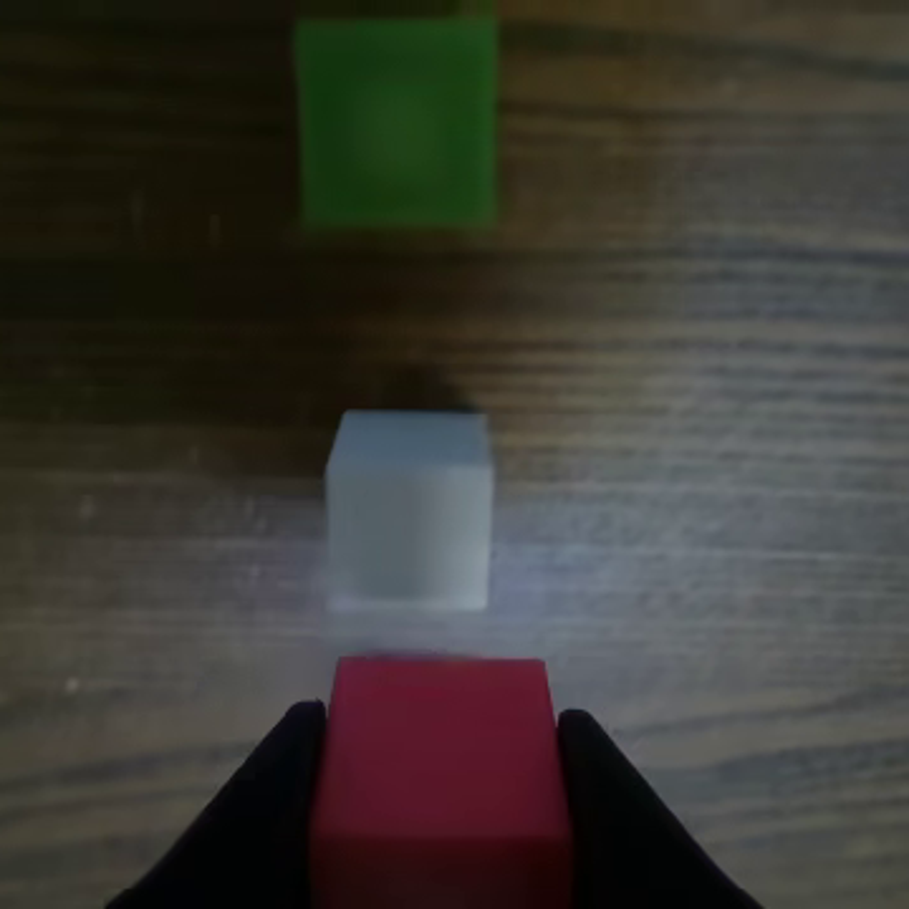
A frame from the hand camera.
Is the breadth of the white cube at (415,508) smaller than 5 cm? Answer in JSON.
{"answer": true}
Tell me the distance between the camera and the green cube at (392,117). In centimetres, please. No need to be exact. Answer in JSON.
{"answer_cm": 11}
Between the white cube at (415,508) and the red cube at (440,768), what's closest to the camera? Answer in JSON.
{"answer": "red cube"}
